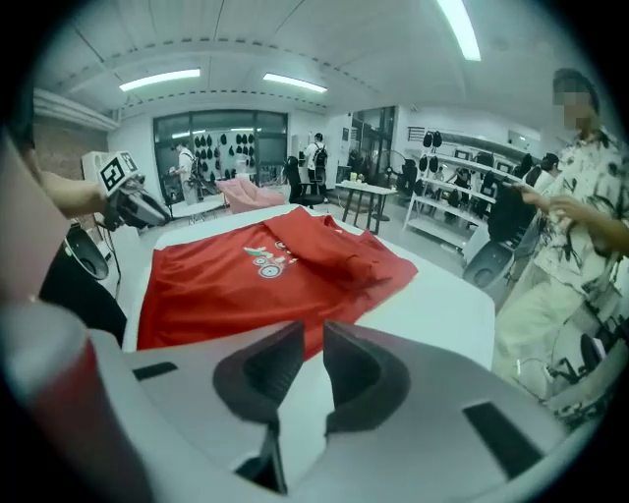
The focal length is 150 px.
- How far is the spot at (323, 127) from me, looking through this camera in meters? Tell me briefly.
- Somewhere near 3.921 m.
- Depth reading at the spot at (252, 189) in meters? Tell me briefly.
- About 1.915 m from the camera.
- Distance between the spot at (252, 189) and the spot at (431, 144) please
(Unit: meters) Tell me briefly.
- Around 2.883 m.
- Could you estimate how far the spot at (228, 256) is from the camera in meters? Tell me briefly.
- It's roughly 0.295 m from the lens.
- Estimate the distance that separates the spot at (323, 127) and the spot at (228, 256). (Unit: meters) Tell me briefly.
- The distance is about 5.340 m.
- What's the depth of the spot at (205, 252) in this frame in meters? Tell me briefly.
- The camera is 0.303 m from the spot at (205, 252).
